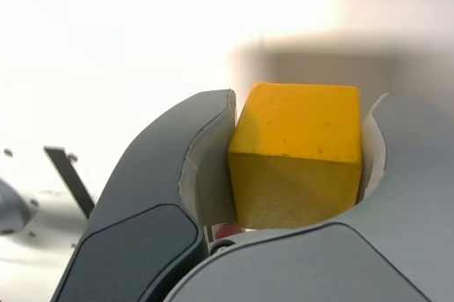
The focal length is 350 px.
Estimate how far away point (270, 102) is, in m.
0.117
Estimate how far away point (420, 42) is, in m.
0.156
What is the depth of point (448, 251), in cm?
5.6
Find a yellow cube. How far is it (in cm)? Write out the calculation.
Location: (294, 151)
Endpoints: (229, 155), (361, 155)
Apparent size = 361 − 229 = 132 px
Actual size ≈ 3.8 cm
Depth = focal length × actual size ÷ apparent size = 350 × 3.8 ÷ 132 = 10.1 cm
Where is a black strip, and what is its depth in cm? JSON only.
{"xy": [56, 153], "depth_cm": 27.2}
